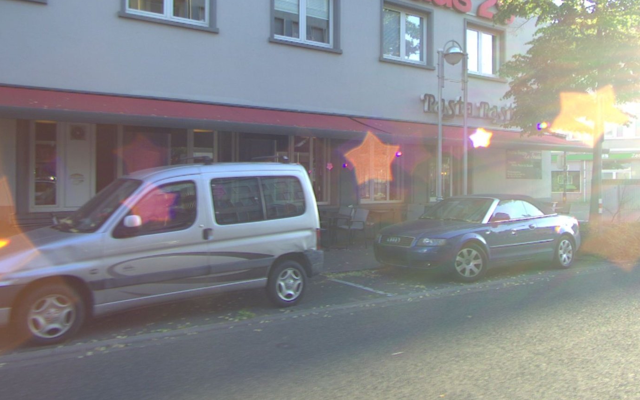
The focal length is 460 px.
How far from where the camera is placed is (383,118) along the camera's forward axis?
11.9m

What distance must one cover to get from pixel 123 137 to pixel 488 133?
940 centimetres

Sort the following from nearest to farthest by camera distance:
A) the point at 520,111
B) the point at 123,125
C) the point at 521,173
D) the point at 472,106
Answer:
1. the point at 123,125
2. the point at 520,111
3. the point at 472,106
4. the point at 521,173

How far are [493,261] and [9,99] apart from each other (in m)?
7.99

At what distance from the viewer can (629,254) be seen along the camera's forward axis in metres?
10.1

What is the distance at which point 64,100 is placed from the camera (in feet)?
23.2

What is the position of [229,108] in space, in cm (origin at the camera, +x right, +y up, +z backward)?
(-185, 181, -922)

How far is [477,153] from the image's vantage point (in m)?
14.9

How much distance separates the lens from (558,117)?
12.3 meters

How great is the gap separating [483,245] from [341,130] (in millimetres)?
3439

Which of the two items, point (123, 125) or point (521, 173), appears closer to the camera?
point (123, 125)

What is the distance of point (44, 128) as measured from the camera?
1227 centimetres

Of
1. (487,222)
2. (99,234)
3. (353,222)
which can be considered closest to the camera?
(99,234)

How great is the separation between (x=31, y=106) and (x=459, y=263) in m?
6.86

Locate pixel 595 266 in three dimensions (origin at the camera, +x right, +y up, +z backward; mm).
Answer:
(5036, -1161, -8919)

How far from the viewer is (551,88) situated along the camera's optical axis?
13552 mm

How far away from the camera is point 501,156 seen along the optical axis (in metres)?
15.6

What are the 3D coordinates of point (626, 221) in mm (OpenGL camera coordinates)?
(6928, -452, -11050)

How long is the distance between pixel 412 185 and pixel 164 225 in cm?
939

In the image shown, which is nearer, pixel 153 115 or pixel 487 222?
pixel 153 115

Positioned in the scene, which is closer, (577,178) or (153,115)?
(153,115)

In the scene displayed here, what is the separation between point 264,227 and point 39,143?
9.96 metres

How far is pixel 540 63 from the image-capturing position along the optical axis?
38.6ft
